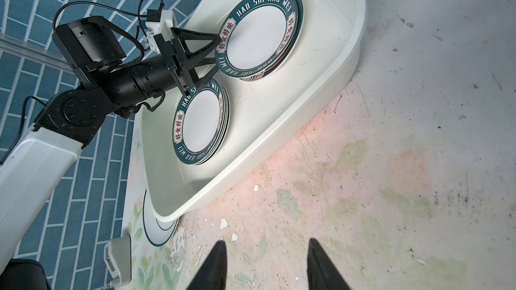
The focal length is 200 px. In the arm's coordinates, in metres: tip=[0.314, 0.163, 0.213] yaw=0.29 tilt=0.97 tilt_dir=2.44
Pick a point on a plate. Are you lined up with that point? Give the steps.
Plate: pixel (257, 29)
Where the gripper would land if lowered straight down: (361, 217)
Gap right in the picture ≈ -0.132 m
Gap up in the picture ≈ 0.316 m
Picture right, in the arm's axes = (cos(yaw), sin(yaw)) = (cos(0.29), sin(0.29)) = (0.958, 0.286)
Picture up, in the arm's axes = (-sin(yaw), cos(yaw)) = (-0.286, 0.958)
Move = gap right · picture right + gap up · picture up = -0.132 · (0.958, 0.286) + 0.316 · (-0.286, 0.958) = (-0.217, 0.265) m
Goal = tip + move = (0.314, 0.163) + (-0.217, 0.265) = (0.097, 0.428) m
Length of the move = √((-0.217)² + 0.265²) = 0.343 m
Lined up (within 0.02 m)? 0.343 ≥ 0.02, so no
